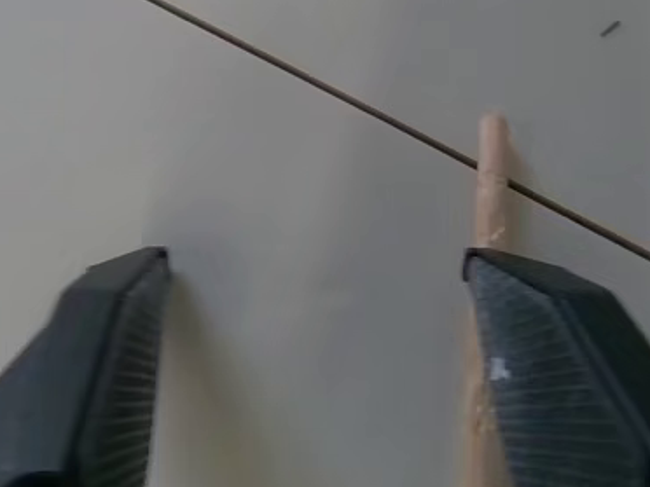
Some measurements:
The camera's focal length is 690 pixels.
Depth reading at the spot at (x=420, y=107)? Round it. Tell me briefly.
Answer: 13 centimeters or so.
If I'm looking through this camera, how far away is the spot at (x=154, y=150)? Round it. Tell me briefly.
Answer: It's about 12 centimeters away.
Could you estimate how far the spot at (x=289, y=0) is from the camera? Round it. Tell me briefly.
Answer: It's about 13 centimeters away.
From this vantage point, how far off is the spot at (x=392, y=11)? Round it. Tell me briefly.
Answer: 13 centimeters from the camera.
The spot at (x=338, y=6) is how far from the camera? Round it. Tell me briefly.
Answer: Depth: 13 centimeters.
